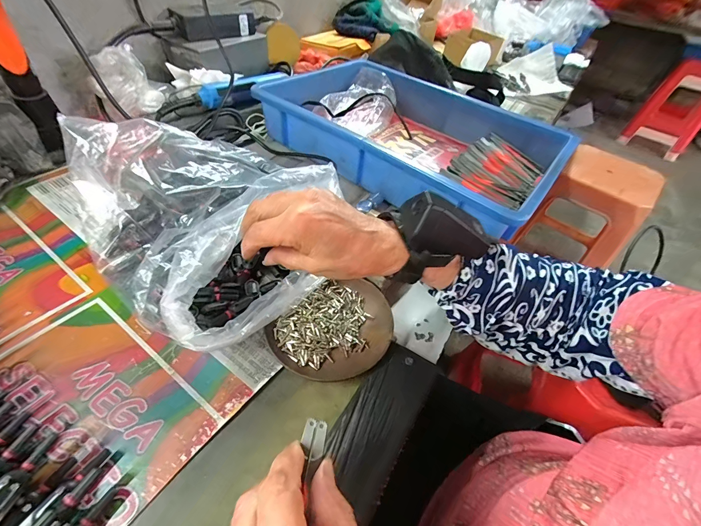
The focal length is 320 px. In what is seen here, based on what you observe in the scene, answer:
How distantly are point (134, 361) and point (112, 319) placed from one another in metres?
0.052

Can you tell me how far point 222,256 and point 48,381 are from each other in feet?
0.522

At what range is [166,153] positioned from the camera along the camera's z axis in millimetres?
324

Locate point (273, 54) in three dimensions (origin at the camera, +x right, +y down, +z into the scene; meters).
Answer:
(-0.148, -0.401, 0.612)

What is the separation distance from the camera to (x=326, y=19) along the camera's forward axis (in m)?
0.822

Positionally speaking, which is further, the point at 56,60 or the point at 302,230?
the point at 56,60

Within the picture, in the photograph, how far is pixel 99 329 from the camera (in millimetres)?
279

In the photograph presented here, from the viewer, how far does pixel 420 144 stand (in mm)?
576

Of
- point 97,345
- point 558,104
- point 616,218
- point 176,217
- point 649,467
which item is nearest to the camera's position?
point 649,467

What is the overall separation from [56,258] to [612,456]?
51.1 centimetres

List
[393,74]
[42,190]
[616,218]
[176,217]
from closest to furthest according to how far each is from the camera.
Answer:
[176,217], [42,190], [393,74], [616,218]

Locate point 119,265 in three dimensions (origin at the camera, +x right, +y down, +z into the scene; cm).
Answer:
(-23.3, 0.2, 32.0)

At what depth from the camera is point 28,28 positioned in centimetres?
40.9

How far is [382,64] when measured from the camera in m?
0.617

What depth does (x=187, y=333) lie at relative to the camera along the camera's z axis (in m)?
0.238

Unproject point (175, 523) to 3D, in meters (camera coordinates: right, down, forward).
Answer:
(-0.109, 0.162, 0.197)

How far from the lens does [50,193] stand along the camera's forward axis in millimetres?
388

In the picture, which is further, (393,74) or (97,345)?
(393,74)

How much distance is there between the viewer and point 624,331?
0.236m

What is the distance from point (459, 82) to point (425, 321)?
686 mm

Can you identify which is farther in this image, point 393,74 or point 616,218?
point 616,218

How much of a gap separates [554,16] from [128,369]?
1.675m

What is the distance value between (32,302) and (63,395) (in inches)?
4.20
